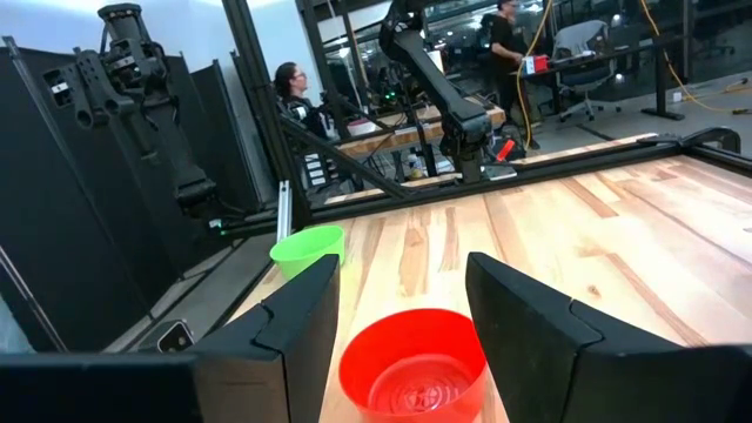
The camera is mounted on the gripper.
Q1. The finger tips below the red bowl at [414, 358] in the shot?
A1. No.

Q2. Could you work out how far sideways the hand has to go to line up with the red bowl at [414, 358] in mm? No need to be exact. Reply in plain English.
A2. Should be 25 millimetres right.

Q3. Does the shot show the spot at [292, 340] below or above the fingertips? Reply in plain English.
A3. The spot at [292, 340] appears below the fingertips in the shot.

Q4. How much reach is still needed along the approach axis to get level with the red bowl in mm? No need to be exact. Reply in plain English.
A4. Close to 190 millimetres.

